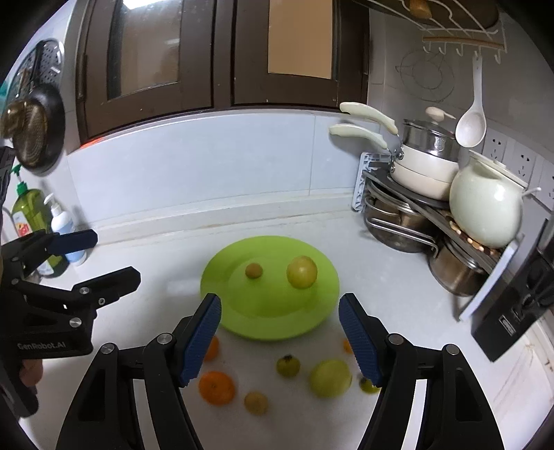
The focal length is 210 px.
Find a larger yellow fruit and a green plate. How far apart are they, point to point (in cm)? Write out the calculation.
Larger yellow fruit: pixel (303, 269), depth ~ 32.2 cm
Green plate: pixel (264, 308), depth ~ 30.7 cm
Gap in the image plane ~ 8.2 cm
Depth gap = 32.2 - 30.7 = 1.5 cm
Distance = sqrt(gap in the image plane**2 + depth gap**2) = sqrt(8.2**2 + 1.5**2) = 8.3 cm
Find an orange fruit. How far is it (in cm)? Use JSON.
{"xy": [216, 388], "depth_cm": 18.0}
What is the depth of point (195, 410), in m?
0.177
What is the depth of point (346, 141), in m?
0.469
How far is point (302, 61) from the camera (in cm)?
39.5
